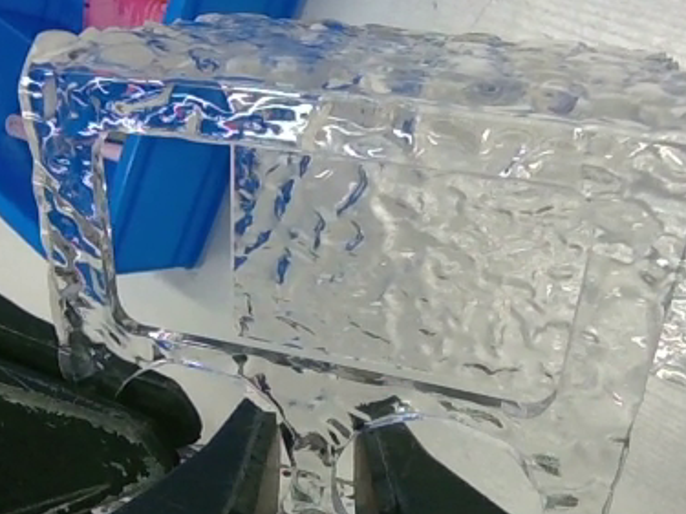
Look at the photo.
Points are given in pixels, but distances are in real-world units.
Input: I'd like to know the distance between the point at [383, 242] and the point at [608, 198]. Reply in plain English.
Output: The point at [608, 198] lies at a distance from the point at [383, 242] of about 3.4cm.
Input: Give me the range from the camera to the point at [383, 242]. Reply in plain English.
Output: The point at [383, 242] lies at roughly 11.5cm from the camera.
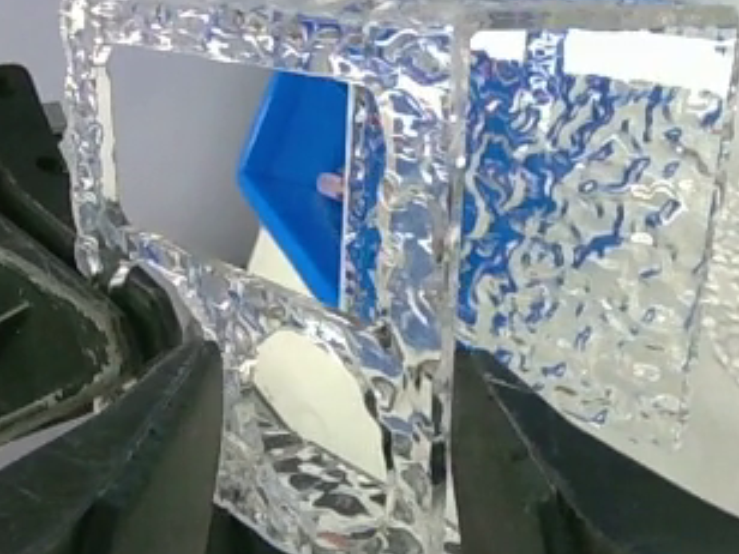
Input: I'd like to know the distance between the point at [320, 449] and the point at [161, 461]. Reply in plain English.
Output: The point at [161, 461] lies at a distance from the point at [320, 449] of about 5.6cm.
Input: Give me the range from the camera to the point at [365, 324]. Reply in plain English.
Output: The point at [365, 324] lies at roughly 14.1cm from the camera.
